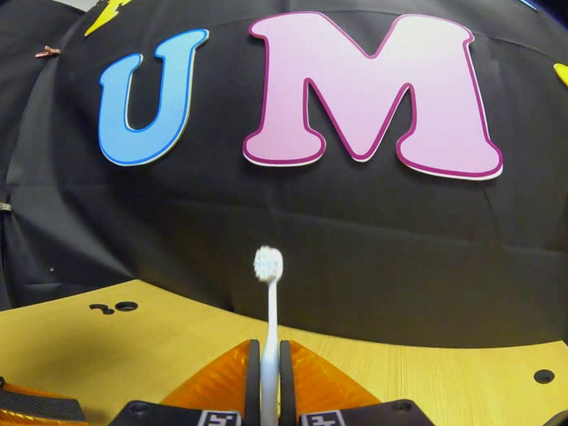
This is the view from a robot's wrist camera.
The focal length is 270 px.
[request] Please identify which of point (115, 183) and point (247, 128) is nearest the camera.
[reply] point (247, 128)
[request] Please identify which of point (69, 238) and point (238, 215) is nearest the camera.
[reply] point (238, 215)
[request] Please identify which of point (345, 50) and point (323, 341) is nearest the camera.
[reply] point (345, 50)
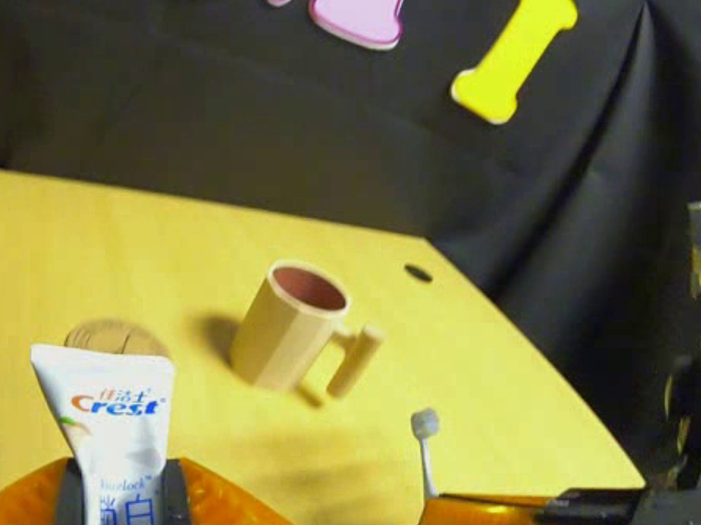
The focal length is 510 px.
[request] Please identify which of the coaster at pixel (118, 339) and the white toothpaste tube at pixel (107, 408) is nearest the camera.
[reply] white toothpaste tube
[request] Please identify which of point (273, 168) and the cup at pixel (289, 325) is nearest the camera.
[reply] cup at pixel (289, 325)
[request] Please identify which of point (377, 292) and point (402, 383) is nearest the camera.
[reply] point (402, 383)
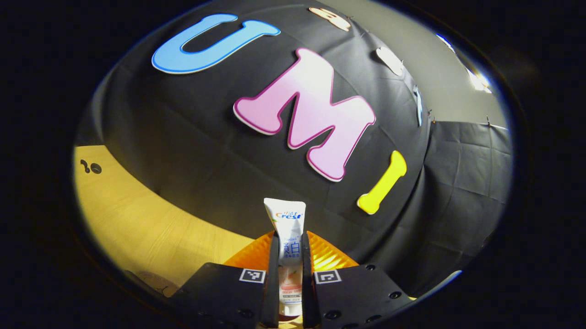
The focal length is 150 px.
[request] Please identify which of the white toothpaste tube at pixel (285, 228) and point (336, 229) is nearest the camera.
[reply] white toothpaste tube at pixel (285, 228)
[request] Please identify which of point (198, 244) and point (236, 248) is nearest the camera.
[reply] point (198, 244)
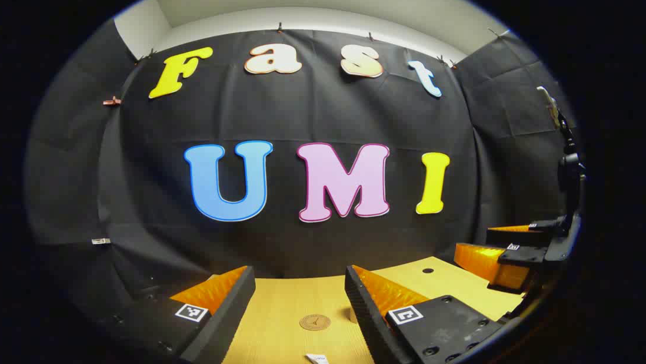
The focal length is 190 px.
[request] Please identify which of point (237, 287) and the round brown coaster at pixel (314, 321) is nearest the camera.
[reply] point (237, 287)
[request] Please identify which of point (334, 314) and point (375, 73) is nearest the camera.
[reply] point (334, 314)
